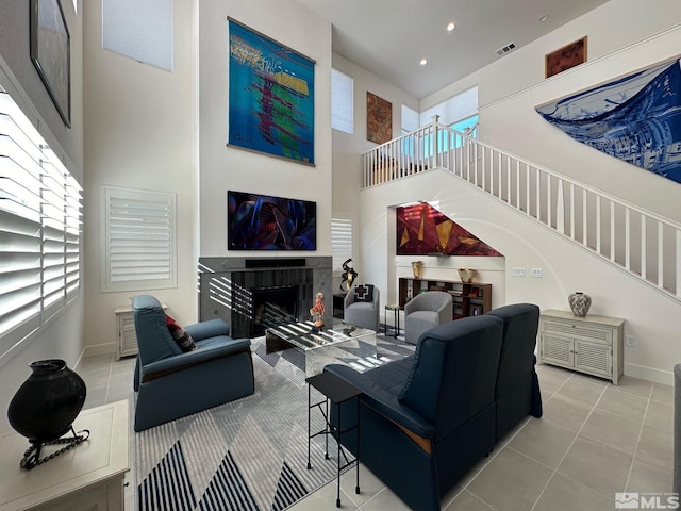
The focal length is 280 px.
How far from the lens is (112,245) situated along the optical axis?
3.87 m

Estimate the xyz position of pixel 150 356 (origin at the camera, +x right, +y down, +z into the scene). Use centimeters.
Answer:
(-154, 81, 226)

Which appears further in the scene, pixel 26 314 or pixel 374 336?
pixel 374 336

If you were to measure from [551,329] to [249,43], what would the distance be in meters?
6.04

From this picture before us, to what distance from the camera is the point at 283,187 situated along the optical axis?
491 cm

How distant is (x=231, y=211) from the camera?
434 centimetres

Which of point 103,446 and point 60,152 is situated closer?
point 103,446

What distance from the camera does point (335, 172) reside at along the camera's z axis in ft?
21.3

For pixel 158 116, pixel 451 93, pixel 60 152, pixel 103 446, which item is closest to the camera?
pixel 103 446

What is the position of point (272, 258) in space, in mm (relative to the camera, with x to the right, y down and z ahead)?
(-1149, 45, 4750)

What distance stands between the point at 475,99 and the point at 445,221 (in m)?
3.36

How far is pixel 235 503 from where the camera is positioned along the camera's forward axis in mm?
1609

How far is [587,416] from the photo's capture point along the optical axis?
2467mm

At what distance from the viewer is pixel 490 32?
5402 millimetres

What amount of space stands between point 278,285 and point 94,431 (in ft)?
11.9

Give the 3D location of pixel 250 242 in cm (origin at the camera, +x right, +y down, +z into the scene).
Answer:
(-146, -22, 453)

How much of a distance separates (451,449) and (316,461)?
92cm

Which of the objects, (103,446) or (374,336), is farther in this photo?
(374,336)

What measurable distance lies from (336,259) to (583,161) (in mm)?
4850

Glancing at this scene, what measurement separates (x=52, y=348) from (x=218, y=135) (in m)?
3.29

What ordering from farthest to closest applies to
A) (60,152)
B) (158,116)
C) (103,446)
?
(158,116)
(60,152)
(103,446)

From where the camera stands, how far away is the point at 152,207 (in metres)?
4.17

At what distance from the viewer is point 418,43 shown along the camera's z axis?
5816mm
